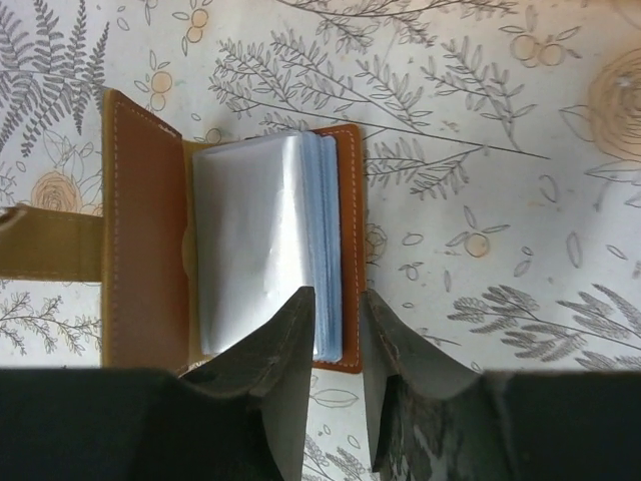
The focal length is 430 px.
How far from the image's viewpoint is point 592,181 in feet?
0.50

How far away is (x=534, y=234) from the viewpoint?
0.16 metres

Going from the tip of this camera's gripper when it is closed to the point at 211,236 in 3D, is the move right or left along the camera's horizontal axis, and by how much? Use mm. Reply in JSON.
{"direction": "left", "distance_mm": 53}

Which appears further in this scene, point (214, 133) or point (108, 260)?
point (214, 133)

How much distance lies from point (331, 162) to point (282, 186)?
0.074 feet

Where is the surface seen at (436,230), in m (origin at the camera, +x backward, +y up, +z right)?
(-0.174, 0.004, 0.047)

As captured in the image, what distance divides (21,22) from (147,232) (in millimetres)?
195

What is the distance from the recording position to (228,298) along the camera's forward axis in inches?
7.49

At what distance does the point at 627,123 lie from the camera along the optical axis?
14.9 centimetres

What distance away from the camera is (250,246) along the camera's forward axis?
0.18m

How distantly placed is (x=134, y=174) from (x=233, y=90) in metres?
0.08

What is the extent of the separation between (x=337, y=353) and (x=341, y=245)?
0.149 ft

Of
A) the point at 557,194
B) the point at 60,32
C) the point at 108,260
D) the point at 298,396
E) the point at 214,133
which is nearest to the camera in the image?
the point at 298,396

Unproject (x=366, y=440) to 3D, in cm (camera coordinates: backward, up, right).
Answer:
(-18.7, -8.7, 2.0)

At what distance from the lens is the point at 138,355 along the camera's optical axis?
0.500 ft

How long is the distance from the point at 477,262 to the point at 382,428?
107mm

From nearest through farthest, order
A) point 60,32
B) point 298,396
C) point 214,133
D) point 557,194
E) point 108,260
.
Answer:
point 298,396 → point 108,260 → point 557,194 → point 214,133 → point 60,32

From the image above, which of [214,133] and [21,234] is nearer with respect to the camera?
[21,234]

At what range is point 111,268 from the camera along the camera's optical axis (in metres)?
0.14

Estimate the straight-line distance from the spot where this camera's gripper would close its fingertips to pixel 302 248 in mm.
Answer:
32

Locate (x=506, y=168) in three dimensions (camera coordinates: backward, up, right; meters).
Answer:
(-0.164, 0.028, 0.072)

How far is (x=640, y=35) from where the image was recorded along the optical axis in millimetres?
147

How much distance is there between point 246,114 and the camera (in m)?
0.20

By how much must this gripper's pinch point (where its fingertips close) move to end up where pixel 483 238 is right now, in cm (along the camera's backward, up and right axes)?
(-1.9, 2.1, 5.8)

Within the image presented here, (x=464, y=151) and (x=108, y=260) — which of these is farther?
(x=464, y=151)

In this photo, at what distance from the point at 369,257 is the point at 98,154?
16.0 cm

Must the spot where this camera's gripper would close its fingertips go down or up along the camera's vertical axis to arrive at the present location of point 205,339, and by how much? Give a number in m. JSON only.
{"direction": "down", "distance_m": 0.024}
